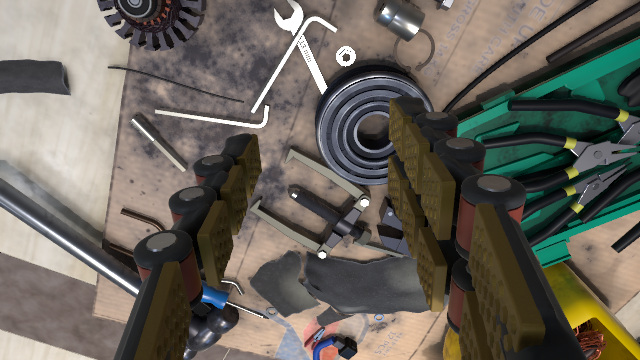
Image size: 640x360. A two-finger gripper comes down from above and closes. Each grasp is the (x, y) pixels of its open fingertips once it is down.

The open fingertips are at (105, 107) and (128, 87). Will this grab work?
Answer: No

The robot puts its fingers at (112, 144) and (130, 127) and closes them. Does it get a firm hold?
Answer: No

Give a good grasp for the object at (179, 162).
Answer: [[153, 150], [172, 134]]

